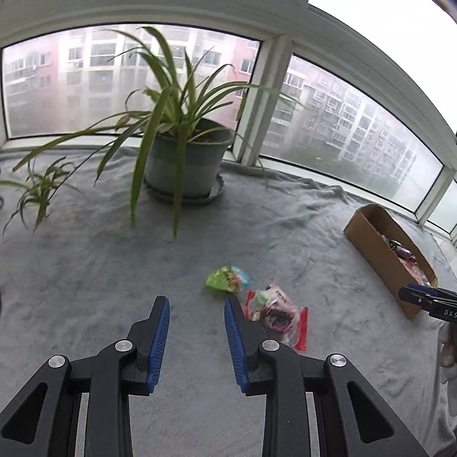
Question: For this image, determine the depth of the grey blanket at (91, 276). (Unit: centimetres) Tell me briefly.
Answer: The grey blanket at (91, 276) sits about 24.3 centimeters away.

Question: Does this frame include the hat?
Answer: No.

Question: Give a pixel on a red packet, and its distance along the optical axis in centimetres.
Answer: (279, 316), 22.3 centimeters

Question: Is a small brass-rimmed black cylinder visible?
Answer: No.

Question: Give the pixel coordinates of the green packet.
Answer: (228, 278)

